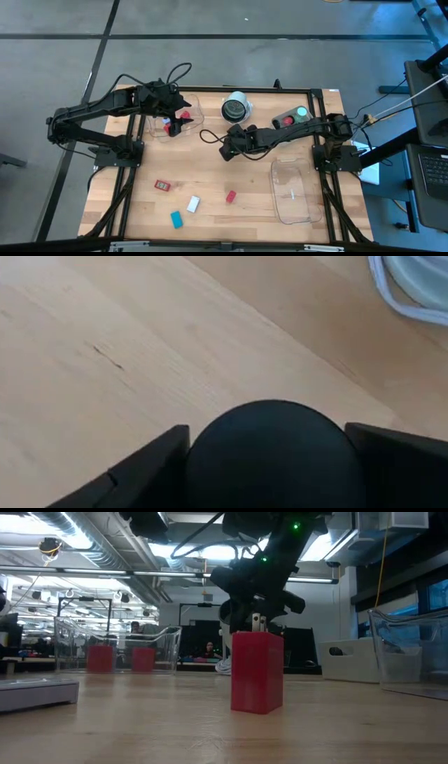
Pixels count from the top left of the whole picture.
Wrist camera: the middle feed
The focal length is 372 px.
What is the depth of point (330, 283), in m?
0.215
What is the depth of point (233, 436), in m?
0.088
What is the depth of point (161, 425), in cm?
19.6
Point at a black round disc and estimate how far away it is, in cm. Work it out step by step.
Pixel: (271, 488)
Opposite edges: (183, 492), (365, 492)
Apparent span = 365 - 183 = 182 px
Actual span ≈ 4.3 cm
Depth = focal length · actual span / apparent span = 372 · 4.3 / 182 = 8.8 cm
